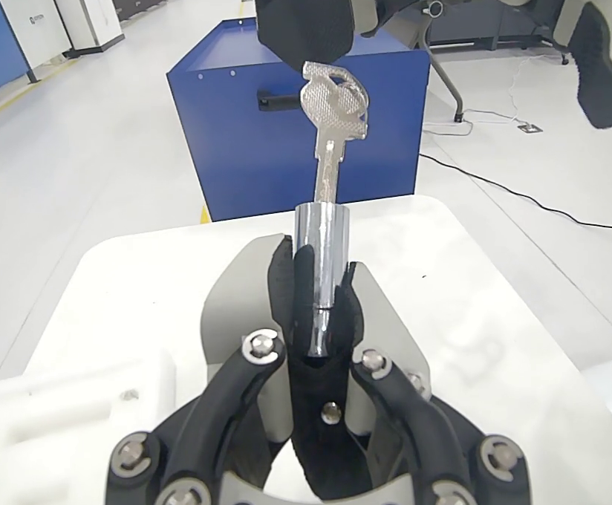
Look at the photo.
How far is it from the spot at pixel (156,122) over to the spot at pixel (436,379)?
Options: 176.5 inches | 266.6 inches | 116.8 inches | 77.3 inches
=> 116.8 inches
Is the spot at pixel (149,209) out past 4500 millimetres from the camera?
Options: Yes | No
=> No
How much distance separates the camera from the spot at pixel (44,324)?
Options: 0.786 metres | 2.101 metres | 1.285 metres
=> 1.285 metres
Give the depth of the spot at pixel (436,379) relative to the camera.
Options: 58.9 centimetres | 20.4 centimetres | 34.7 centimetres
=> 34.7 centimetres
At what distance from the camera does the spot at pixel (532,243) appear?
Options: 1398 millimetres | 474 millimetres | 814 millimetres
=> 1398 millimetres
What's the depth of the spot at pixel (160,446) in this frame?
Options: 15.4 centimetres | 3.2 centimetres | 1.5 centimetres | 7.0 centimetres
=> 7.0 centimetres
